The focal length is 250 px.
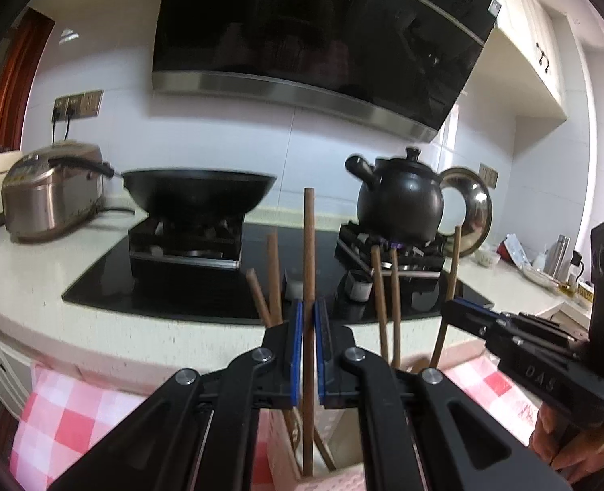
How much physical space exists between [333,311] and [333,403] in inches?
11.18

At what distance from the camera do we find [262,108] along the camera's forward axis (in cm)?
66.8

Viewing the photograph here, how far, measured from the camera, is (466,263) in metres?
0.722

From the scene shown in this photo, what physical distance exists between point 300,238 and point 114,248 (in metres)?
0.443

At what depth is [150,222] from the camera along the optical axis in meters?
0.388

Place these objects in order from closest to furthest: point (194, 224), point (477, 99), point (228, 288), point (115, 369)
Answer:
1. point (115, 369)
2. point (228, 288)
3. point (194, 224)
4. point (477, 99)

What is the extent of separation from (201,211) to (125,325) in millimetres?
213

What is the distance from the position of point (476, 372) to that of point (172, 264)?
60.2 centimetres

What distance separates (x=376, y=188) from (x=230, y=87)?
0.471 m

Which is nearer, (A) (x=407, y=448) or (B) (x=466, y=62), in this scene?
(A) (x=407, y=448)

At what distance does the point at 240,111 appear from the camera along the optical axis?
0.657m

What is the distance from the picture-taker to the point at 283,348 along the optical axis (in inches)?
3.45

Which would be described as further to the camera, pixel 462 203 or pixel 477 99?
pixel 477 99

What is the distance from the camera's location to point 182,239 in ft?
1.288

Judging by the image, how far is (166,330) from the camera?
243 millimetres

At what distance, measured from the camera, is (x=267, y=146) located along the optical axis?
28.14 inches

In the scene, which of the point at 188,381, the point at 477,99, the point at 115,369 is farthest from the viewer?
the point at 477,99

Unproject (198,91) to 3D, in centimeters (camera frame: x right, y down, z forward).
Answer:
(-28.9, -42.6, 54.6)

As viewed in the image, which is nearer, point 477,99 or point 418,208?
point 418,208

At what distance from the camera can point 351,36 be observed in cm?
45.6

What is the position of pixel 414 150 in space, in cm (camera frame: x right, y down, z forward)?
(26.1, -22.2, 50.8)

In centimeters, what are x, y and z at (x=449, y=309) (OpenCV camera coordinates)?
(10.8, 4.7, 15.4)

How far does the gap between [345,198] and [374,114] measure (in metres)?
0.301
